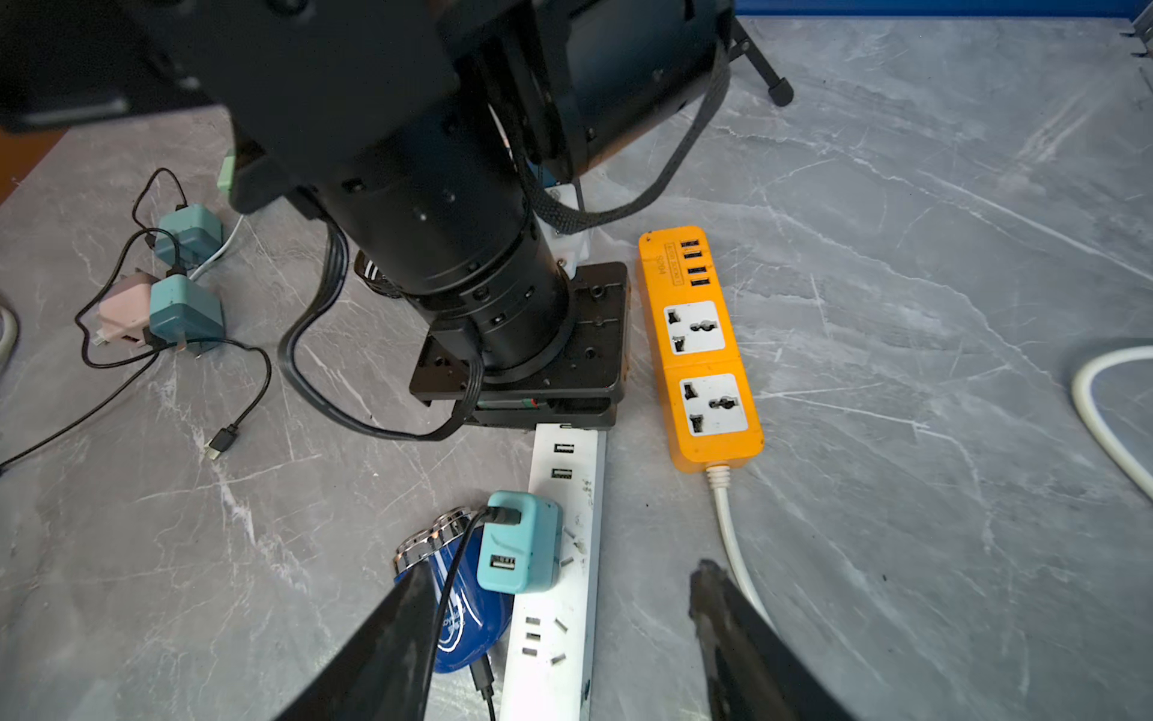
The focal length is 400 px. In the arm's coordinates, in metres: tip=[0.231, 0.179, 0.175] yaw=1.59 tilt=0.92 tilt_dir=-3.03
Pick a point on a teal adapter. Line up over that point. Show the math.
Teal adapter: pixel (518, 564)
Going straight down, the gripper lands at: (597, 570)
Error right in the picture ≈ -0.034 m
Error up in the picture ≈ 0.003 m
Picture right, in the arm's axes = (cos(yaw), sin(yaw)) = (cos(1.59), sin(1.59)) = (-0.019, 1.000)
Picture up, in the arm's axes = (-sin(yaw), cos(yaw)) = (-1.000, -0.019)
Move = error right × picture right + error up × picture up = -0.034 × (-0.019, 1.000) + 0.003 × (-1.000, -0.019) = (-0.002, -0.034) m
New position = tip + move = (0.231, 0.179) + (-0.002, -0.034) = (0.229, 0.145) m
Length of the move = √((-0.002)² + (-0.034)²) = 0.034 m
Lined up already (within 0.02 m)? 0.034 ≥ 0.02, so no
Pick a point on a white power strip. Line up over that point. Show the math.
White power strip: pixel (554, 617)
Going straight down, the gripper lands at: (597, 570)
Error right in the picture ≈ -0.022 m
Error up in the picture ≈ -0.021 m
Picture right, in the arm's axes = (cos(yaw), sin(yaw)) = (cos(1.59), sin(1.59)) = (-0.019, 1.000)
Picture up, in the arm's axes = (-sin(yaw), cos(yaw)) = (-1.000, -0.019)
Move = error right × picture right + error up × picture up = -0.022 × (-0.019, 1.000) + (-0.021) × (-1.000, -0.019) = (0.021, -0.022) m
New position = tip + move = (0.231, 0.179) + (0.021, -0.022) = (0.252, 0.157) m
Length of the move = √(0.021² + (-0.022)²) = 0.030 m
Lined up already (within 0.02 m)? 0.030 ≥ 0.02, so no
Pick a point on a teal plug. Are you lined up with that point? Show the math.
Teal plug: pixel (186, 313)
Going straight down, the gripper lands at: (597, 570)
Error right in the picture ≈ -0.306 m
Error up in the picture ≈ 0.161 m
Picture right, in the arm's axes = (cos(yaw), sin(yaw)) = (cos(1.59), sin(1.59)) = (-0.019, 1.000)
Picture up, in the arm's axes = (-sin(yaw), cos(yaw)) = (-1.000, -0.019)
Move = error right × picture right + error up × picture up = -0.306 × (-0.019, 1.000) + 0.161 × (-1.000, -0.019) = (-0.155, -0.309) m
New position = tip + move = (0.231, 0.179) + (-0.155, -0.309) = (0.076, -0.130) m
Length of the move = √((-0.155)² + (-0.309)²) = 0.346 m
Lined up (within 0.02 m)? 0.346 ≥ 0.02, so no
